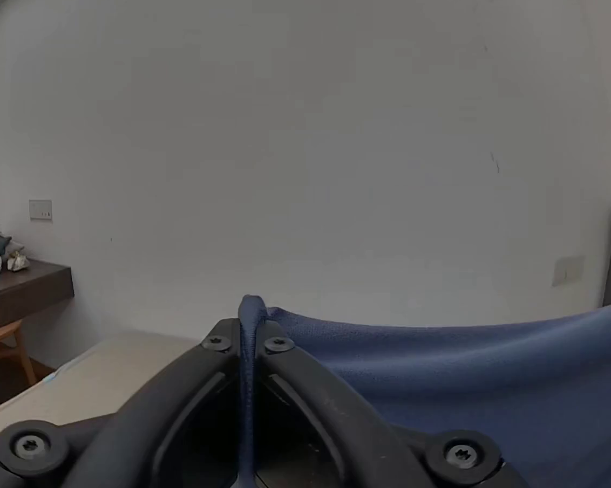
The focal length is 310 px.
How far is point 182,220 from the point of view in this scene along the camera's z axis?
0.972m

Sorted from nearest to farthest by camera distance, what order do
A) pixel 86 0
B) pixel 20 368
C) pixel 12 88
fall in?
pixel 86 0 → pixel 12 88 → pixel 20 368

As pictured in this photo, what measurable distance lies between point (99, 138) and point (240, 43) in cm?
65.0

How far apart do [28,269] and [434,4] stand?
1883 millimetres

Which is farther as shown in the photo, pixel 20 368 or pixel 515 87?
pixel 20 368

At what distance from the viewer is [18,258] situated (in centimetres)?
89.4

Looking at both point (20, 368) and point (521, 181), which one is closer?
point (521, 181)

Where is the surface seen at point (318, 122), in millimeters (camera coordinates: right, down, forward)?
(47, -364, 882)

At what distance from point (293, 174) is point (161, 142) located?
18.63 inches

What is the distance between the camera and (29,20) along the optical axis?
822 mm

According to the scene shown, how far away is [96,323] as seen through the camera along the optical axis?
109.9cm

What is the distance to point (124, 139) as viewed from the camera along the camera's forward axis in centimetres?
92.8

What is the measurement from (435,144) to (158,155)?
3.004ft

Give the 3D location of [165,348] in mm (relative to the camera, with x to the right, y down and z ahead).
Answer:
(-474, 389, 986)

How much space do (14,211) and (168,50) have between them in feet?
3.651

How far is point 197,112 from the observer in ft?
2.937

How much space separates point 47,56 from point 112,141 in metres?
0.661

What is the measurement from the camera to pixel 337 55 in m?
0.835

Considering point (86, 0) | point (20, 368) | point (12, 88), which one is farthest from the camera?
point (20, 368)

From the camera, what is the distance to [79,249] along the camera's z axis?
103.4cm

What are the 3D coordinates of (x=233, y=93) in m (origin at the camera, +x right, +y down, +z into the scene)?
(-0.222, -0.479, 0.877)

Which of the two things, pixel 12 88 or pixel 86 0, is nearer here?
pixel 86 0

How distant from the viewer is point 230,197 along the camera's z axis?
3.098ft
